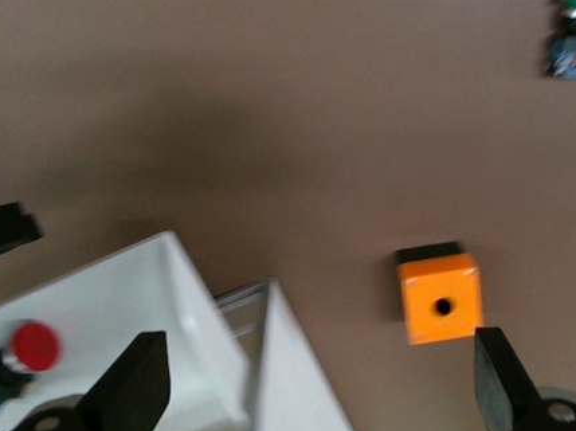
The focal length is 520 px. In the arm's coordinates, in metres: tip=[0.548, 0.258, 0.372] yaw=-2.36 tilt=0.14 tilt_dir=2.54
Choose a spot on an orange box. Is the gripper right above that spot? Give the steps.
Orange box: pixel (438, 274)
Spot straight below the gripper: (331, 113)
Error right in the image: about 0.102 m
Error up in the image: about -0.153 m
Image right, in the arm's axes = (cos(yaw), sin(yaw)) = (cos(-2.36), sin(-2.36)) = (-0.710, -0.704)
Image up, in the arm's axes = (-sin(yaw), cos(yaw)) = (0.704, -0.710)
Move = error right * image right + error up * image up = 0.102 * (-0.710, -0.704) + (-0.153) * (0.704, -0.710) = (-0.180, 0.037) m
Target = tip + move = (0.548, 0.258) + (-0.180, 0.037) = (0.368, 0.295) m
Length of the move = sqrt((-0.180)^2 + 0.037^2) = 0.184 m
Lined up (within 0.02 m)? 0.184 >= 0.02, so no
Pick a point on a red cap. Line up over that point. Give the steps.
Red cap: pixel (35, 344)
Spot straight below the gripper: (331, 113)
Error right in the image: about -0.225 m
Error up in the image: about -0.139 m
Image right, in the arm's axes = (cos(yaw), sin(yaw)) = (cos(-2.36), sin(-2.36)) = (-0.710, -0.704)
Image up, in the arm's axes = (-sin(yaw), cos(yaw)) = (0.704, -0.710)
Move = error right * image right + error up * image up = -0.225 * (-0.710, -0.704) + (-0.139) * (0.704, -0.710) = (0.062, 0.257) m
Target = tip + move = (0.548, 0.258) + (0.062, 0.257) = (0.610, 0.515) m
Length of the move = sqrt(0.062^2 + 0.257^2) = 0.264 m
Lined up before the move (within 0.02 m)? 0.264 >= 0.02, so no
